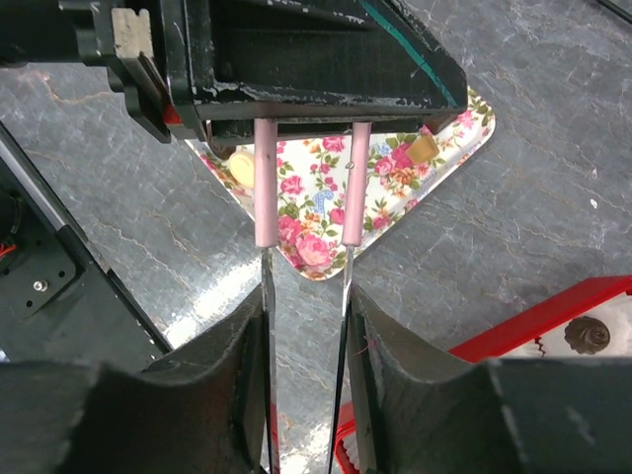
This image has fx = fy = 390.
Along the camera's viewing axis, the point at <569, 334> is 29.9 centimeters out.
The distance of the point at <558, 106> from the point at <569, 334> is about 19.2 centimeters.
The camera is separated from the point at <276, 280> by 33.7 centimeters.
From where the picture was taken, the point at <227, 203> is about 35.2 centimeters away.
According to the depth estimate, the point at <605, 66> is 33.0 centimeters from the camera.
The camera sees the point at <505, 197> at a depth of 32.5 centimeters.
